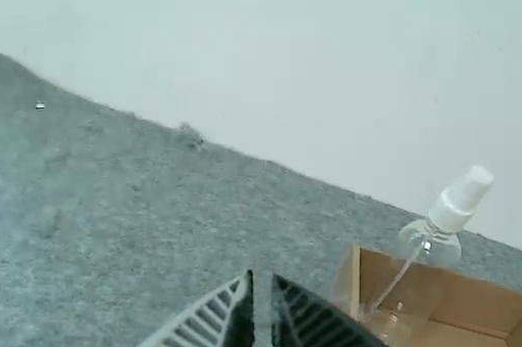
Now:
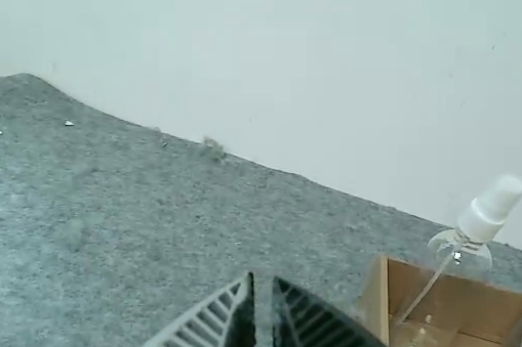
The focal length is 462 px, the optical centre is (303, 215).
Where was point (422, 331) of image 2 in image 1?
[393, 318]
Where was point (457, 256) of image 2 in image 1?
[427, 246]
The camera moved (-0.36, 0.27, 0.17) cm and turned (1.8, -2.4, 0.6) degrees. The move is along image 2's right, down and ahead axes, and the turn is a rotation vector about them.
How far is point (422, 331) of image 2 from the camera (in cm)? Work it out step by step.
Same point in image 1: (393, 318)
Lens distortion: small
With the camera's turn undone = (393, 318) rotated by (-1.8, 2.4, -0.6) degrees = (415, 333)
Shift in x = 415 - 422 = -7 px, too small to triangulate
Depth: about 34.1 cm
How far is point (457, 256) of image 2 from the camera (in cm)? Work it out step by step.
Same point in image 1: (427, 246)
Lens distortion: small
With the camera's turn undone = (427, 246) rotated by (-1.8, 2.4, -0.6) degrees = (449, 260)
Shift in x = 449 - 457 = -8 px, too small to triangulate
Depth: about 30.7 cm
